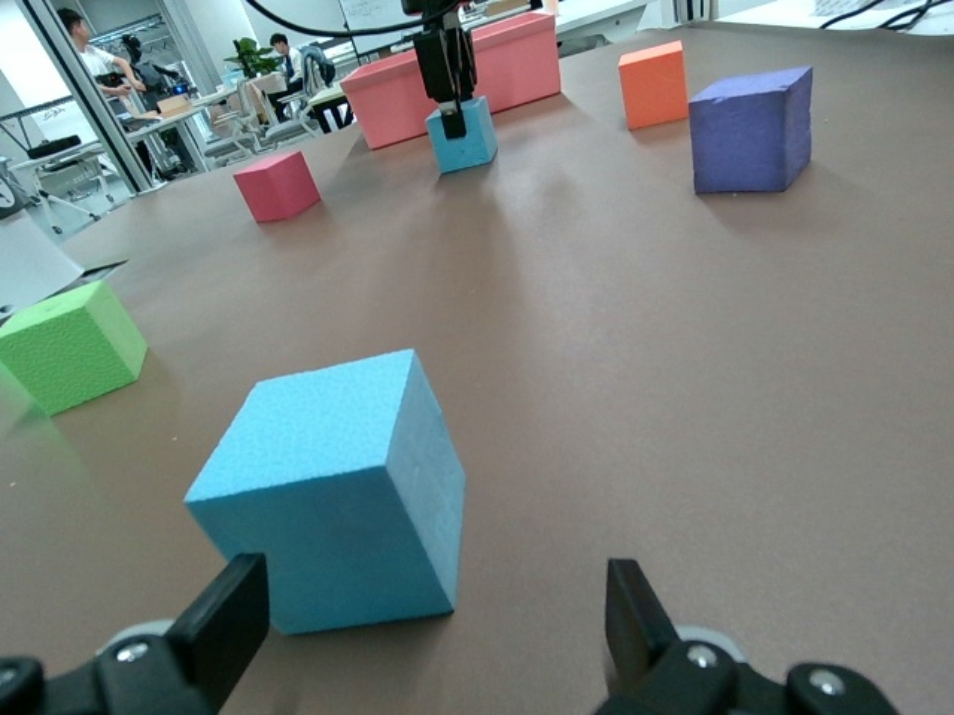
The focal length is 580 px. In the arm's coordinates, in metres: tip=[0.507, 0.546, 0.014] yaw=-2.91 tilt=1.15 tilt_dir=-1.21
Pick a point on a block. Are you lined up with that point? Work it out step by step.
Block: pixel (337, 499)
Spot straight below the gripper: (468, 620)
Error right in the picture ≈ -0.020 m
Error up in the picture ≈ 0.004 m
Picture right, in the arm's axes = (cos(yaw), sin(yaw)) = (cos(-2.91), sin(-2.91)) = (-0.973, -0.230)
Picture up, in the arm's axes = (-sin(yaw), cos(yaw)) = (0.230, -0.973)
Move = error right * picture right + error up * picture up = -0.020 * (-0.973, -0.230) + 0.004 * (0.230, -0.973) = (0.020, 0.001) m
Target = tip + move = (0.507, 0.546) + (0.020, 0.001) = (0.527, 0.547) m
Length of the move = sqrt(0.020^2 + 0.001^2) = 0.02002 m
Lined up (within 0.02 m)? 0.02002 >= 0.02, so no
